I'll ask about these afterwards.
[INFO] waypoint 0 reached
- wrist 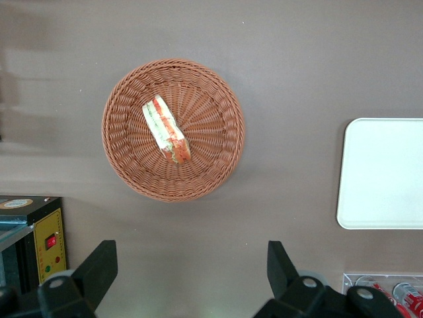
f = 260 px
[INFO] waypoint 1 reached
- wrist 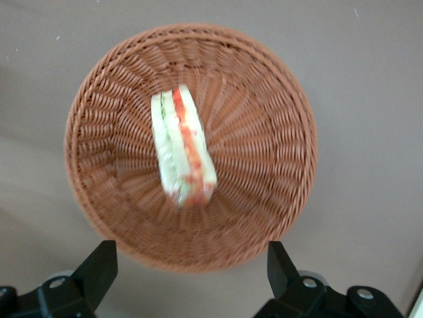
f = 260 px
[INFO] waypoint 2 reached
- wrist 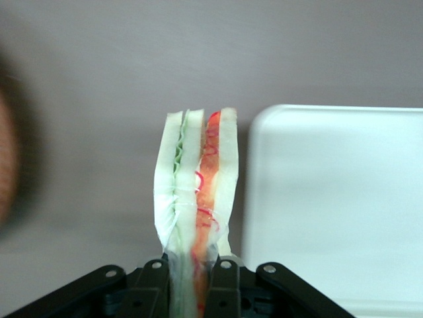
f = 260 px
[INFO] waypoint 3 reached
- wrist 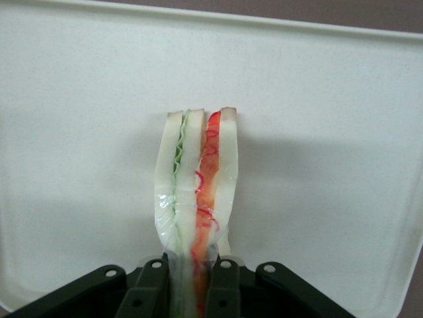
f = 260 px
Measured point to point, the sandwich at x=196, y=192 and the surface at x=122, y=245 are 13.0 centimeters apart.
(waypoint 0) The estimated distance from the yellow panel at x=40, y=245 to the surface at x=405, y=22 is 90.3 centimeters.
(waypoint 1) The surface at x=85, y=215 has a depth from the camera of 30.7 centimeters.
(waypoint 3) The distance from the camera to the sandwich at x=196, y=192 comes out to 14.2 centimeters.
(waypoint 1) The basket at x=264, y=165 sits 33.7 centimeters from the camera.
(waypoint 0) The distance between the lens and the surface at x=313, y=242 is 63.2 centimeters.
